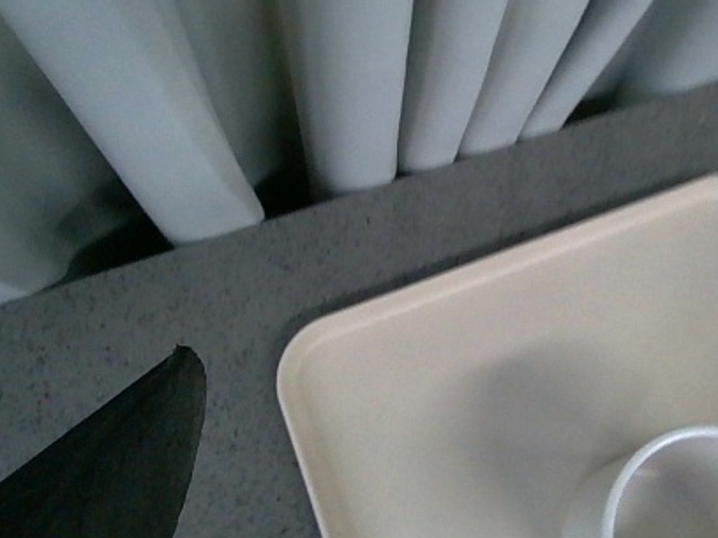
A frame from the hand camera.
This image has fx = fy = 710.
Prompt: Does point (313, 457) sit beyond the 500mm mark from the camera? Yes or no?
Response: No

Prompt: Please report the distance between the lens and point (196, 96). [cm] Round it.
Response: 29cm

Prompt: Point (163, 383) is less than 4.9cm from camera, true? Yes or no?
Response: No

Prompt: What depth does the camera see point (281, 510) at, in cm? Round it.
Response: 34cm

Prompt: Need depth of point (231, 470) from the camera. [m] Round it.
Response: 0.35m

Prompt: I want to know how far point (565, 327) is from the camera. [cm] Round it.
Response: 37cm

